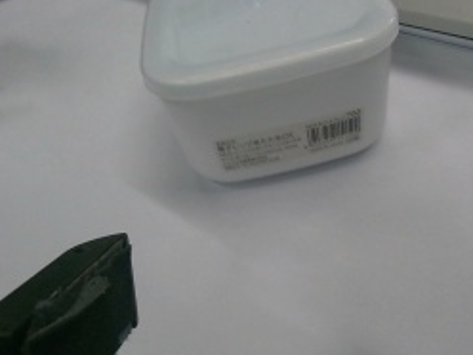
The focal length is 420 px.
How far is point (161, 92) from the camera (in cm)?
16.8
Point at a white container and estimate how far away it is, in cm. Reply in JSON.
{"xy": [267, 65], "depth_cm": 16.1}
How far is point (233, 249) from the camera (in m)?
0.190
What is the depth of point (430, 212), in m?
0.186
